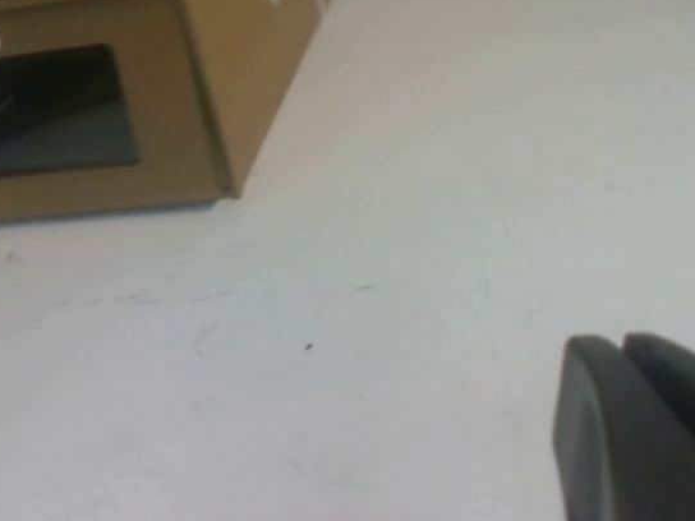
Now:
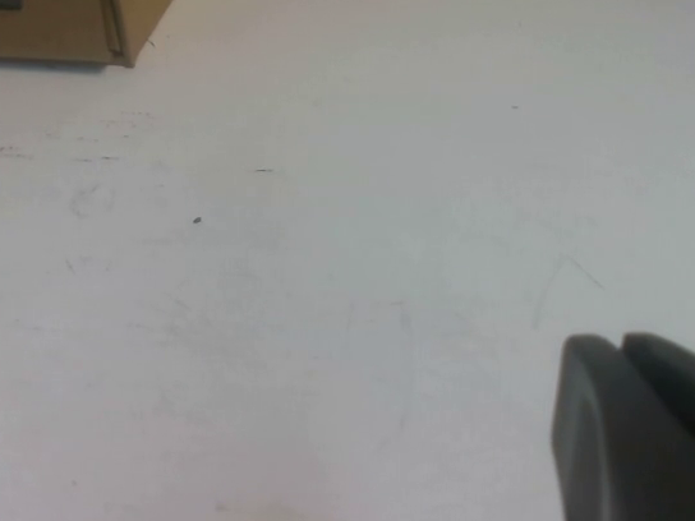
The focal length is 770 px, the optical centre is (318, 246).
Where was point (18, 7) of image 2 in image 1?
[137, 161]
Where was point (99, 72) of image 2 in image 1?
[211, 207]
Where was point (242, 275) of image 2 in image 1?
[354, 401]
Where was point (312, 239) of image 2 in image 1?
[418, 358]
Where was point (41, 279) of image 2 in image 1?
[174, 419]
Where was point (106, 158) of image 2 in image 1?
[223, 293]
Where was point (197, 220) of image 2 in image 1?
[307, 347]
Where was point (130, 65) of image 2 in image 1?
[238, 196]
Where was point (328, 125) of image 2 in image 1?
[425, 237]
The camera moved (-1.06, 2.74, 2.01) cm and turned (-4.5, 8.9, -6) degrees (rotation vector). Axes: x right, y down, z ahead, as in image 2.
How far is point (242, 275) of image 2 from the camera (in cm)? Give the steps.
Match in image 1: (354, 401)
Lens distortion: small
Corrected for the turn = (354, 401) rotated by (4.5, -8.9, 6) degrees = (221, 336)
Disparity in y = 336 - 275 = 61 px
Pixels from centre = 336 - 246 = 90 px
Depth = (focal length × move down - pixels from centre × move ahead) / disparity = (770 × 2.74 - 90 × 2.01) / 61 = (2109.8 - 180.9) / 61 = 1928.9 / 61 = 31.6 cm
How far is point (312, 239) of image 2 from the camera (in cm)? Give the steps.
Match in image 1: (418, 358)
Lens distortion: small
Corrected for the turn = (418, 358) rotated by (4.5, -8.9, 6) degrees = (289, 300)
Disparity in y = 300 - 239 = 61 px
Pixels from centre = 300 - 246 = 54 px
Depth = (focal length × move down - pixels from centre × move ahead) / disparity = (770 × 2.74 - 54 × 2.01) / 61 = (2109.8 - 108.54) / 61 = 2001.26 / 61 = 32.8 cm
